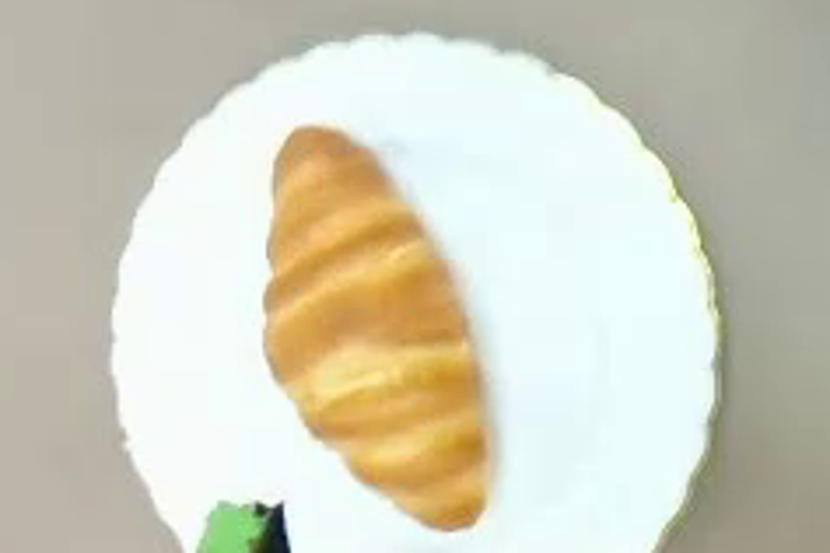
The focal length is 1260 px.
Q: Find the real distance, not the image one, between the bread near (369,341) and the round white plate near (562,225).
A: 7.8 cm
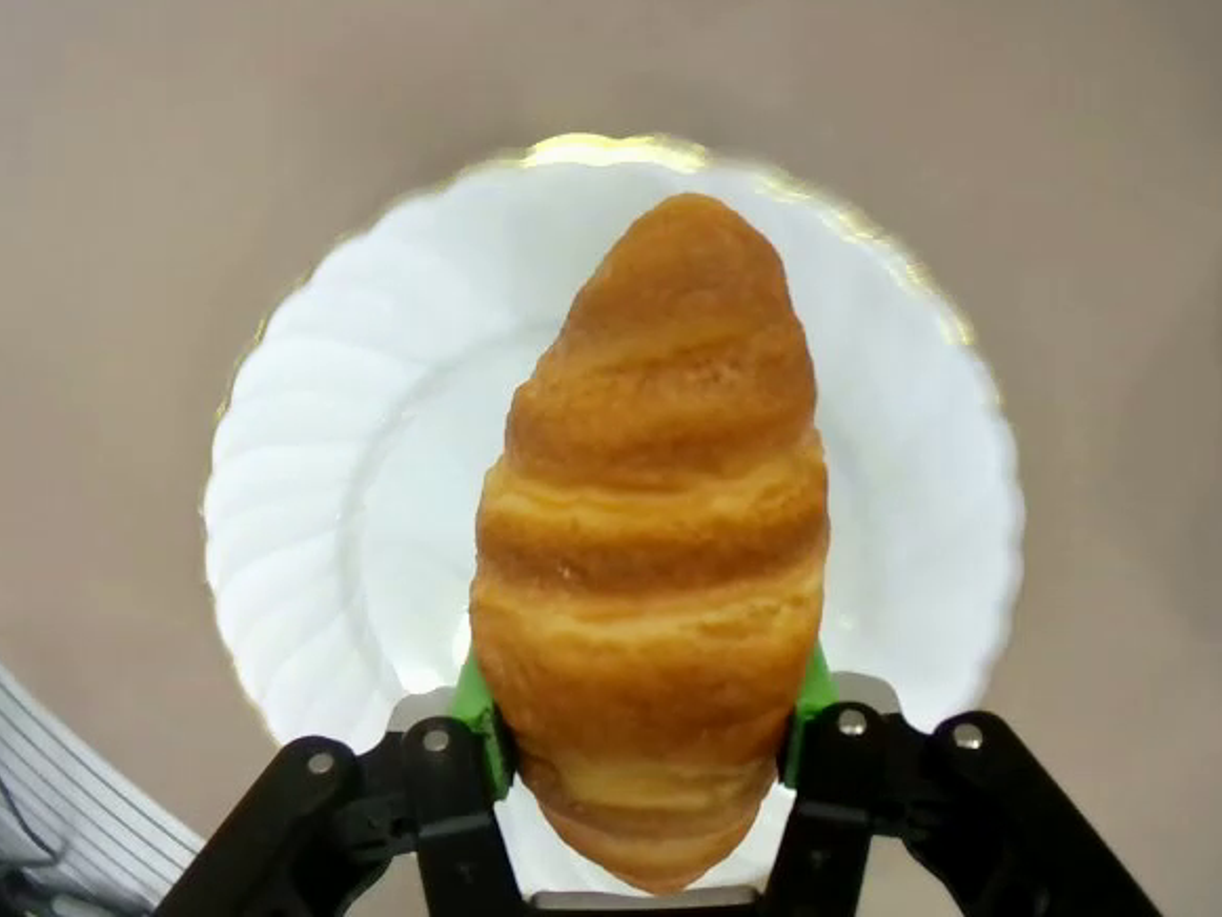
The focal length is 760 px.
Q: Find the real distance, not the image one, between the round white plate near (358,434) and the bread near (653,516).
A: 10.7 cm
